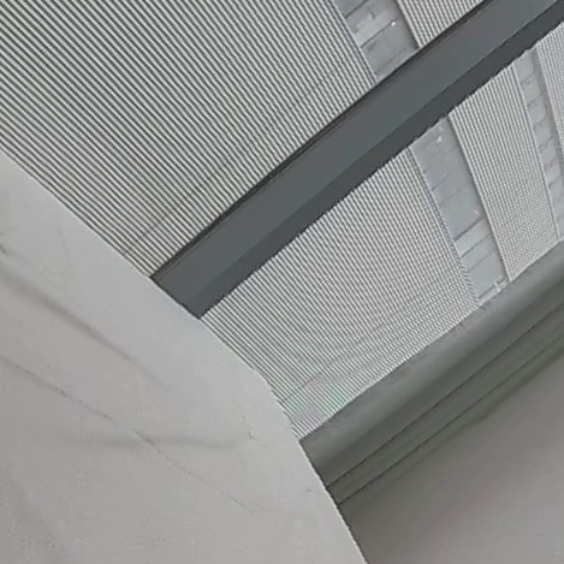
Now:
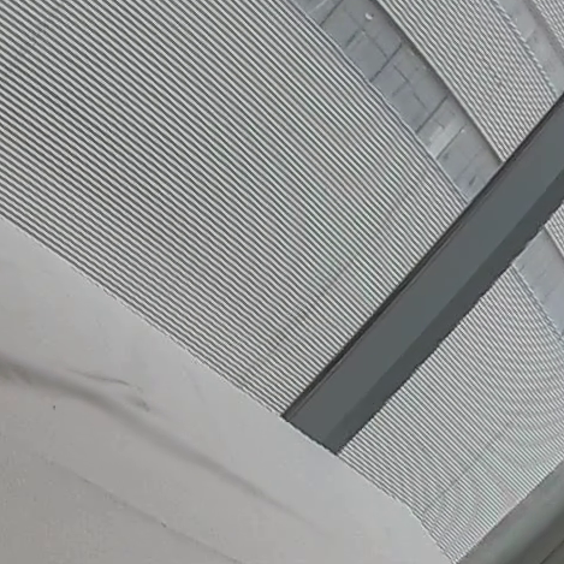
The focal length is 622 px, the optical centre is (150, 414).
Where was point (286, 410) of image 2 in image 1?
[156, 272]
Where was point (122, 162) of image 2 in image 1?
[16, 9]
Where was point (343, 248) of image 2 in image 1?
[228, 120]
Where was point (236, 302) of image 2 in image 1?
[116, 160]
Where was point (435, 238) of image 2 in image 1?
[321, 125]
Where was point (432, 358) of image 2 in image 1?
[300, 239]
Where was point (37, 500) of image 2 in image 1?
out of view
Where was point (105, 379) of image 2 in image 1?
out of view
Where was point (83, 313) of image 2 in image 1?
out of view
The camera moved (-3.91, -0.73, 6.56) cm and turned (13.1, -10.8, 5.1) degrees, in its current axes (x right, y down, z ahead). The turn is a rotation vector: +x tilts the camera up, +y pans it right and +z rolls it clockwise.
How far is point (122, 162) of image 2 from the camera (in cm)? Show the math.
In image 1: (16, 9)
Lens distortion: too large to triangulate
Depth by eye ~ 112.0 cm
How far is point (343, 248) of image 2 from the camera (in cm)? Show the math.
In image 1: (228, 120)
Lens distortion: too large to triangulate
Depth by eye ~ 131.3 cm
